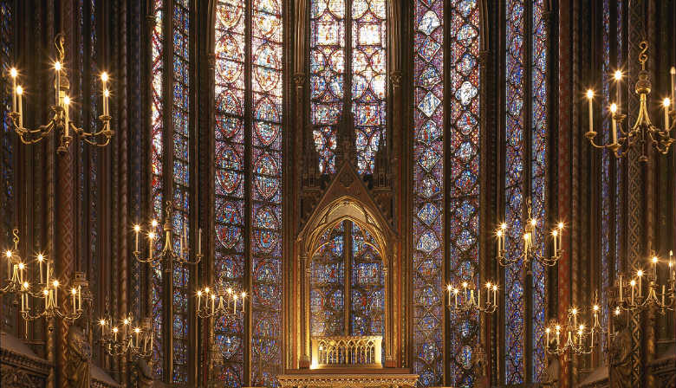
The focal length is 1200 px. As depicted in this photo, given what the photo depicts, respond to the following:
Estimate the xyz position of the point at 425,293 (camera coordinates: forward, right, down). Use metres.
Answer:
(32.44, 2.35, 2.68)

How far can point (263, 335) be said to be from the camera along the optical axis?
32.2m

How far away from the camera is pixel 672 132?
68.6ft

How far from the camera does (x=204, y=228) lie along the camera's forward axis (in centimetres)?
3139

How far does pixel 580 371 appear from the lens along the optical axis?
82.8 feet

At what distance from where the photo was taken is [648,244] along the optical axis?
2050 cm

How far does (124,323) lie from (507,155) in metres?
11.6

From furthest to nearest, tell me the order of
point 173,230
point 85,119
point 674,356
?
point 173,230 > point 85,119 > point 674,356

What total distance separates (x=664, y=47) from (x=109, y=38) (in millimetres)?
12586

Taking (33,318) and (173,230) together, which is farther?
(173,230)

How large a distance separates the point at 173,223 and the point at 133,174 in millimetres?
3035

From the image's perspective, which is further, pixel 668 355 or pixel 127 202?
pixel 127 202

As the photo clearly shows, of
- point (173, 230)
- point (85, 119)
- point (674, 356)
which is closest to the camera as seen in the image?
point (674, 356)

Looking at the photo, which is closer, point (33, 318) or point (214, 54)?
point (33, 318)

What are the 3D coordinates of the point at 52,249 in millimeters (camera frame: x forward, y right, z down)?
(21641, -5139, 1006)

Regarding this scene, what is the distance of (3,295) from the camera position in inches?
824

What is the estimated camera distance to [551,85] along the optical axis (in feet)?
91.6

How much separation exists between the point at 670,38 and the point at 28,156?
38.2 feet

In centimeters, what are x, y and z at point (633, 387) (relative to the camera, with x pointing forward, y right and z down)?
(2066, 507, 333)

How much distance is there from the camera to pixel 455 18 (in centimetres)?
3347

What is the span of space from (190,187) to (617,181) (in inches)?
478

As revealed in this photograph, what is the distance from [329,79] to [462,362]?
28.9 ft

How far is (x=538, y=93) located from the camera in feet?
96.5
